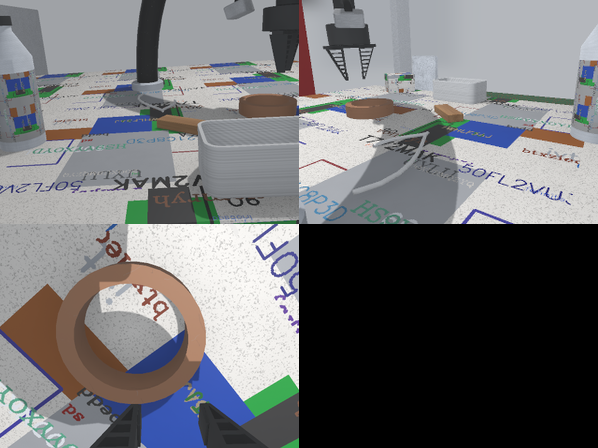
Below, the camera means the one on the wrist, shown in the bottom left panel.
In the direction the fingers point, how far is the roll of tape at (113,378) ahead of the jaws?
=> Roughly 6.1cm.
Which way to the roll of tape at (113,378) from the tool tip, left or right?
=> Left.
